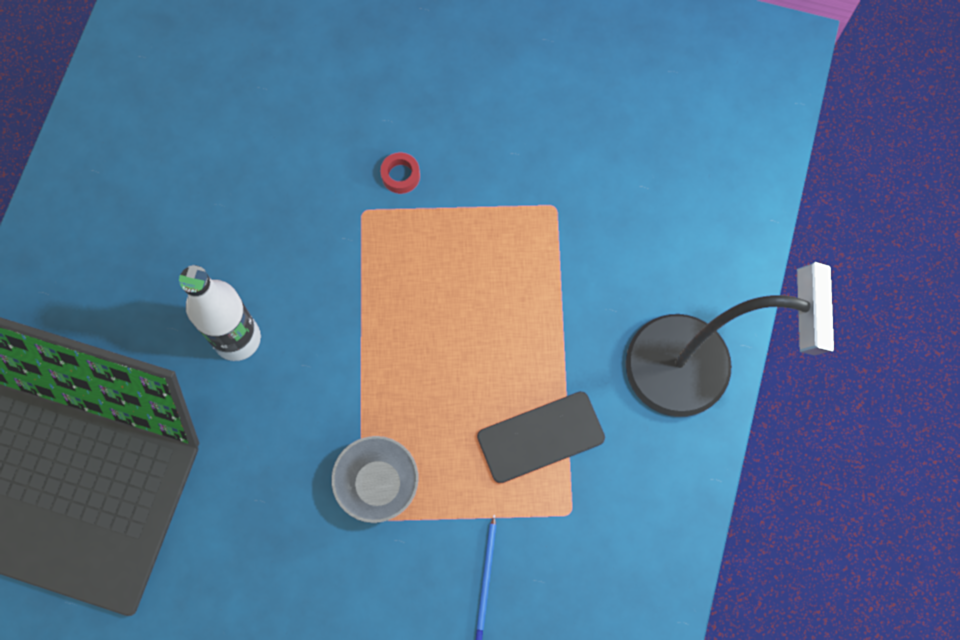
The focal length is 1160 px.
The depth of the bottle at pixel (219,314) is 1.30 metres.
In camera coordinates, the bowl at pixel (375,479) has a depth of 1.40 metres.
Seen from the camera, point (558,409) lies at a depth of 1.42 metres.
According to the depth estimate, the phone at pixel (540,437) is 1.41 metres from the camera.
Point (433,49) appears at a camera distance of 1.57 metres.
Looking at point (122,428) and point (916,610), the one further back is point (916,610).
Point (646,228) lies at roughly 1.50 metres from the camera.
